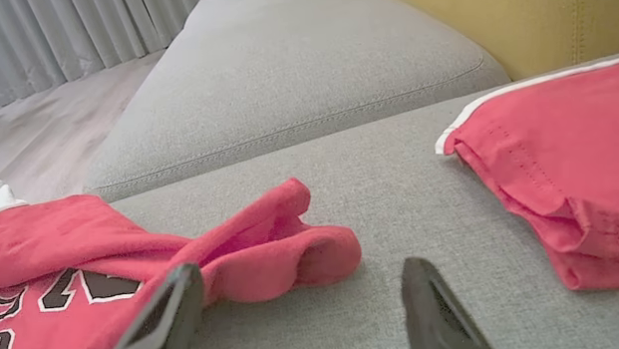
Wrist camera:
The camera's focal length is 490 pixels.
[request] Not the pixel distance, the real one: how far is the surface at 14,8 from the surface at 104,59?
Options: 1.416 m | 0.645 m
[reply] 0.645 m
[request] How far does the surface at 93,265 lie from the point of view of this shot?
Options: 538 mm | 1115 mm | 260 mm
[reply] 260 mm
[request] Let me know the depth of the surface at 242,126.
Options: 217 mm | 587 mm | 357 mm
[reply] 587 mm
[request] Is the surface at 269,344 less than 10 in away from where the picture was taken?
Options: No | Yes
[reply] Yes
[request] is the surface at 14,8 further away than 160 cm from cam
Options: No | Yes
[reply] Yes
